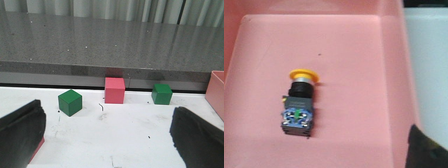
Looking through the camera, the button at pixel (300, 104) is about 339 millimeters away.
Moving straight along its axis, the tool tip reaches the level of the pink bin at pixel (387, 122) after 215 millimeters.
In the photo, the button at pixel (300, 104) is found to the left of the gripper.
I need to move sideways to line up with the pink bin at pixel (387, 122), and the move is 95 millimeters to the right.
